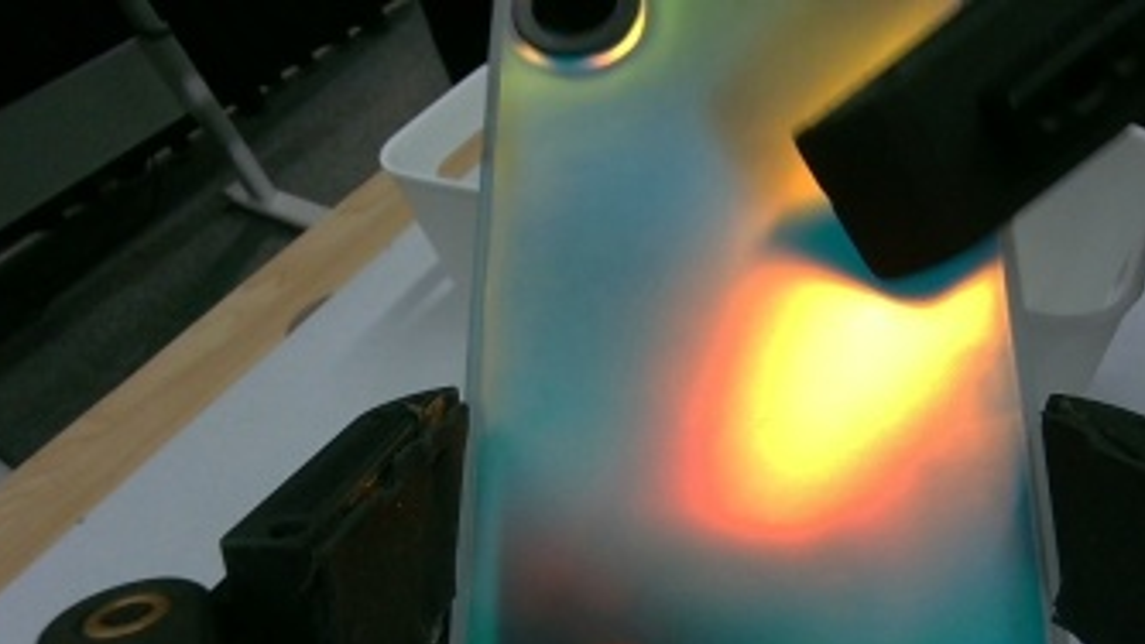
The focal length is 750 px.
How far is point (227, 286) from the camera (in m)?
1.53
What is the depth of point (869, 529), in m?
0.09
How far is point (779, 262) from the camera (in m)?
0.10
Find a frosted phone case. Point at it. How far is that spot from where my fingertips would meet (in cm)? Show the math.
Where the fingertips would meet: at (742, 461), depth ~ 11.4 cm
Frosted phone case: at (752, 614), depth ~ 8.7 cm
Ahead = object depth - fingertip depth = 8.7 - 11.4 = -2.7 cm
Right of the fingertips ~ -0.1 cm
Down from the fingertips ~ 1.6 cm
Straight-line distance = sqrt(ahead**2 + right**2 + down**2) = sqrt((-2.7)**2 + (-0.1)**2 + 1.6**2) = 3.1 cm
